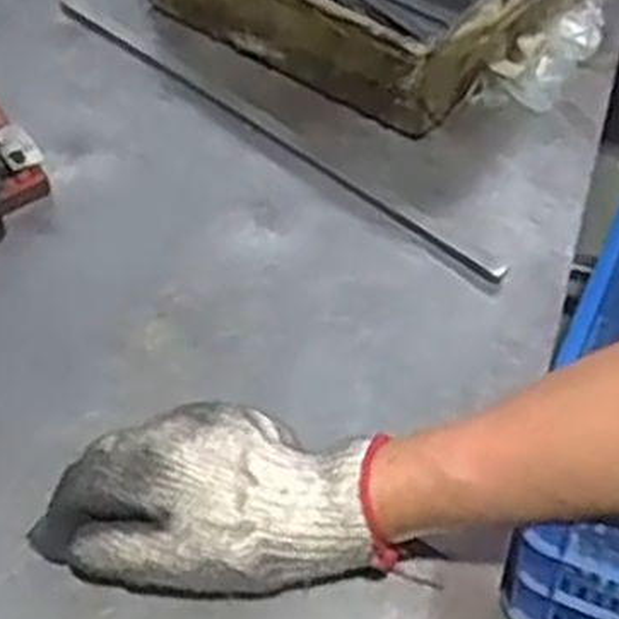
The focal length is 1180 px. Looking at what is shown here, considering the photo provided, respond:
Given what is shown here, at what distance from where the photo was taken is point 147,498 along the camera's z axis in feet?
1.653

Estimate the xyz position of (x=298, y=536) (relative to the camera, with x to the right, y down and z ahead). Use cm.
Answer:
(-0.5, 9.5, 50.1)

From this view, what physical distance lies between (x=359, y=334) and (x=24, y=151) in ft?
0.729

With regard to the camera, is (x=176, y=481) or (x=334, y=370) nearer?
(x=176, y=481)

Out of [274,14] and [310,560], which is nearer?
[310,560]

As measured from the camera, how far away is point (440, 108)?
696 mm

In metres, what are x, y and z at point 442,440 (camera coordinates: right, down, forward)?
(0.055, 0.054, 0.493)

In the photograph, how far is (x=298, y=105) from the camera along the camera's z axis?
728mm

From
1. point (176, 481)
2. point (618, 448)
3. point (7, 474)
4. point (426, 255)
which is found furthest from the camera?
point (426, 255)

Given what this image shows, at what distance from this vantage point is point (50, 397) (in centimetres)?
60.2

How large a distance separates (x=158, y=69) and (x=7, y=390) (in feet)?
0.818

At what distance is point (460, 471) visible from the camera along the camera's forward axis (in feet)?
1.575

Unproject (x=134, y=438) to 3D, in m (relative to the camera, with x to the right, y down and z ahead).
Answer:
(-0.077, 0.057, 0.521)

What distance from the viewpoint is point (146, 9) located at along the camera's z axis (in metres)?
0.795

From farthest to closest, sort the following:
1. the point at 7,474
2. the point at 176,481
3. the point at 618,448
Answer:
the point at 7,474 > the point at 176,481 > the point at 618,448

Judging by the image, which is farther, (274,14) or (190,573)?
(274,14)

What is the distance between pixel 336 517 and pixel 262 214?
8.82 inches

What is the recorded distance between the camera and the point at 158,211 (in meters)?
0.679

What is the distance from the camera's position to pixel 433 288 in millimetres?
634

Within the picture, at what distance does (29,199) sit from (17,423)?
0.492 ft

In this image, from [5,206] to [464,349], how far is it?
0.276 meters

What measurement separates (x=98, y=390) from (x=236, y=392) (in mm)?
70

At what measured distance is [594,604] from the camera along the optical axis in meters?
1.145
